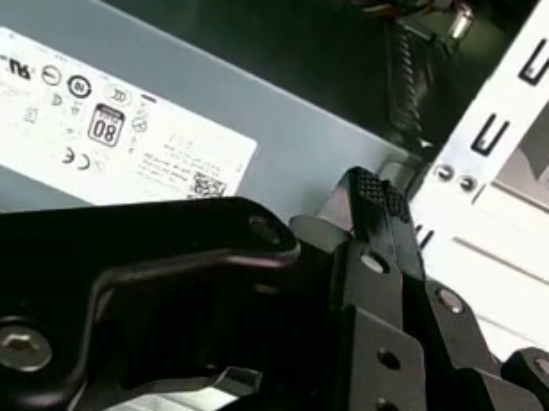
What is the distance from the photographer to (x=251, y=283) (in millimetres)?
108

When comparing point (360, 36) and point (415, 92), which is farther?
point (360, 36)

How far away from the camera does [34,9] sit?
0.200m

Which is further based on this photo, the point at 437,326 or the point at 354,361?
the point at 437,326

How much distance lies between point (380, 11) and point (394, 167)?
0.135 metres

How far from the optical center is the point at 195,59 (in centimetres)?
20.1

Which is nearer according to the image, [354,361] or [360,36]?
[354,361]

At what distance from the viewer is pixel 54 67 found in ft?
0.680

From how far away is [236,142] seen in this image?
0.693ft

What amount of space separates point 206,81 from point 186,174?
3.0 cm

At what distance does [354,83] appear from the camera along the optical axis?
236 millimetres

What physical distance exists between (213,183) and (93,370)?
0.129 metres

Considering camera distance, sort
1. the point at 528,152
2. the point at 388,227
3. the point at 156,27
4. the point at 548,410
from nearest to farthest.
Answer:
the point at 548,410, the point at 388,227, the point at 156,27, the point at 528,152

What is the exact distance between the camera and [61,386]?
71 mm

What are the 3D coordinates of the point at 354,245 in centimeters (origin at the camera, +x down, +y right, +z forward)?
(0.7, 1.5, 12.6)

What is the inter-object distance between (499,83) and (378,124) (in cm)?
4.5

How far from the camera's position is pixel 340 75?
0.768 feet

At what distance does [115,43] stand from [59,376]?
0.146 metres

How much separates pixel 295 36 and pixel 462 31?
9.1cm

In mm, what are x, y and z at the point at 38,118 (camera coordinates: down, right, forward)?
(-25, -69, 215)

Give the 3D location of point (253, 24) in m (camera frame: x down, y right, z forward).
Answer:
(-0.059, -0.007, 0.237)

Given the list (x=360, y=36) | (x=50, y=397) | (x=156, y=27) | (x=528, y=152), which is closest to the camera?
(x=50, y=397)

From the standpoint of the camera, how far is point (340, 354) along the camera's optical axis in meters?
0.090
